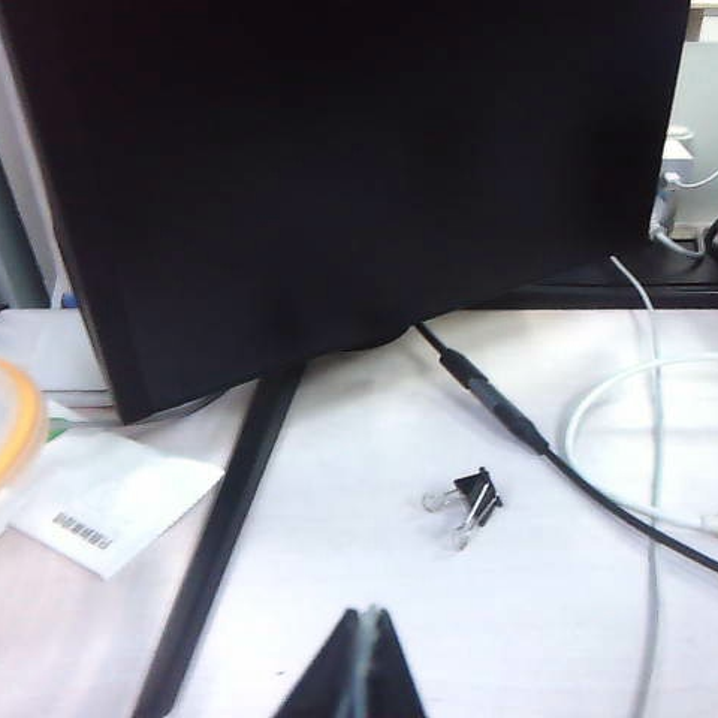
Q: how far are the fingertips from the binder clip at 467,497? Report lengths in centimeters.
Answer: About 21.5 cm
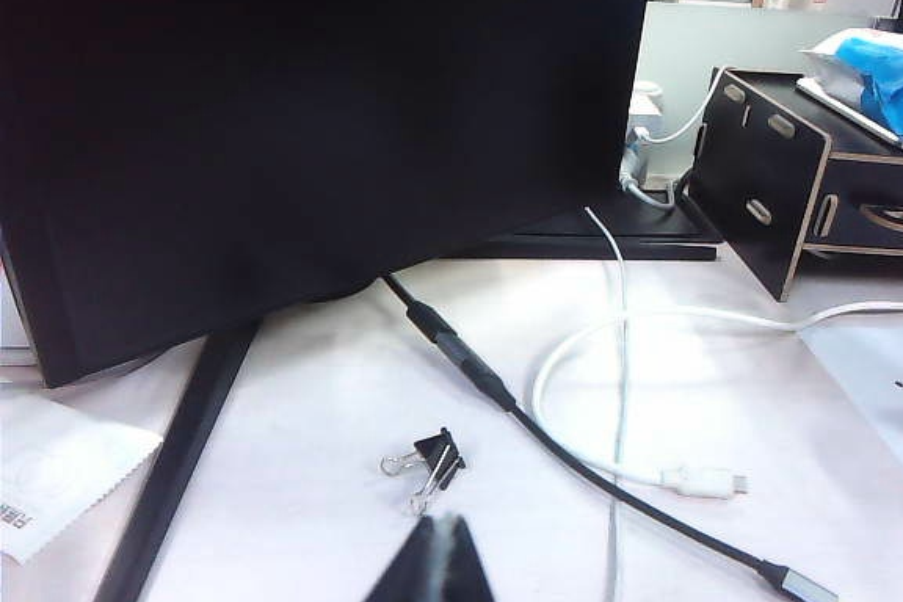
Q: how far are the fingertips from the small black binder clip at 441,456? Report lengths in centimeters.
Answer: About 22.6 cm
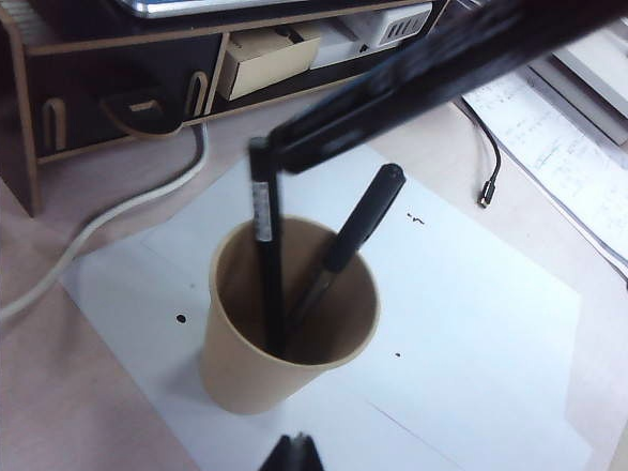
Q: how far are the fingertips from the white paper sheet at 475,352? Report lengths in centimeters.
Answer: About 27.6 cm
